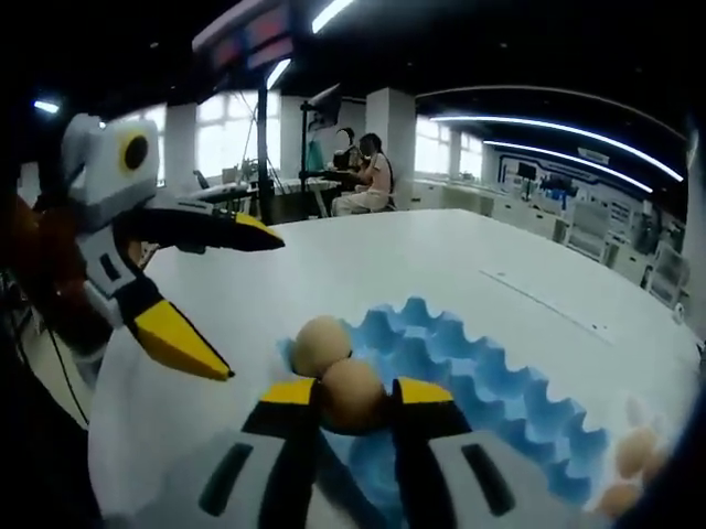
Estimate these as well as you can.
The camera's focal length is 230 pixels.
[INFO] greater camera distance (the spot at (228, 220), the spot at (405, 315)): The spot at (405, 315).
[INFO] the spot at (461, 191) to the spot at (317, 250) depth separation: 2467 mm.
[INFO] the spot at (531, 324) or the spot at (179, 172) farther away: The spot at (179, 172).
[INFO] sensor-to-spot at (429, 146) distance: 4801 mm.
[INFO] the spot at (461, 191)–the spot at (179, 172) distance: 4614 mm.
